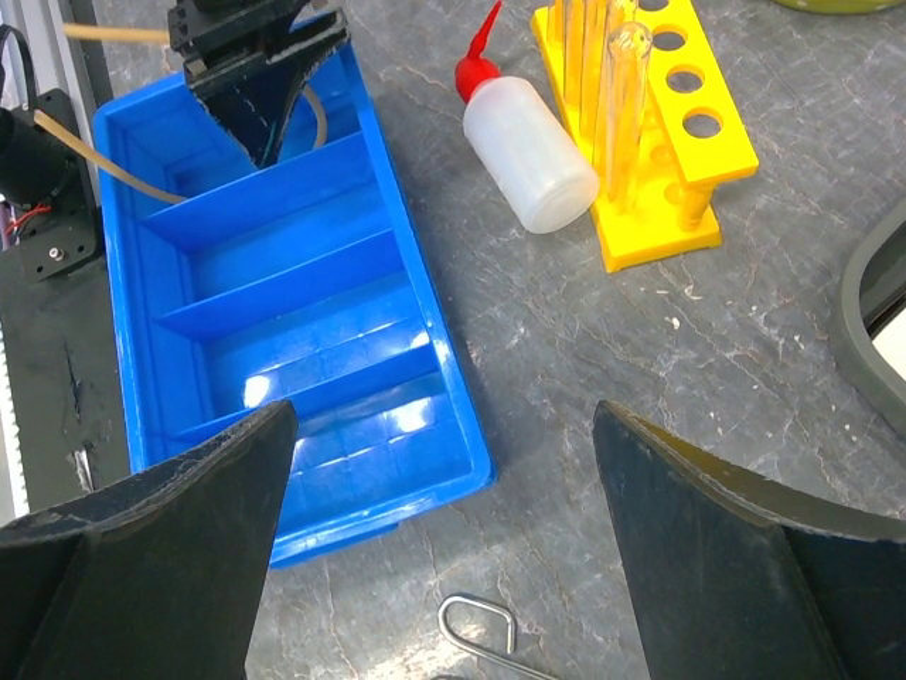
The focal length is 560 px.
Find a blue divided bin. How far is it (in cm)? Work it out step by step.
Location: (281, 284)
Edges: (119, 358), (421, 257)
Apparent span = sqrt((421 - 119)^2 + (358 - 257)^2) = 318 px
Physical span ≈ 20.1 cm
Depth = focal length * physical span / apparent span = 560 * 20.1 / 318 = 35.4 cm
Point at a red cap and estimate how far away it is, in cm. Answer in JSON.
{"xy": [473, 70], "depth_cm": 40.7}
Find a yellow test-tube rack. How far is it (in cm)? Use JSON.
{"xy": [694, 148], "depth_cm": 30.5}
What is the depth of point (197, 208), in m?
0.406
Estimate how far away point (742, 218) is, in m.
0.383
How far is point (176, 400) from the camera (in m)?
0.373
